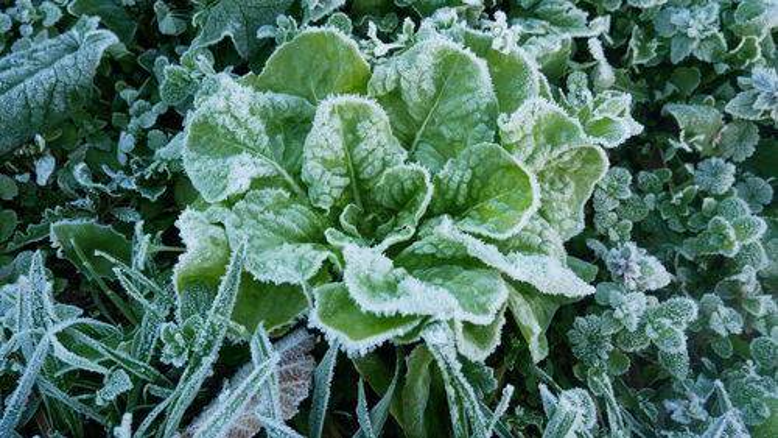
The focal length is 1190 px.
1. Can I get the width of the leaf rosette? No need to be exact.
about 9 in
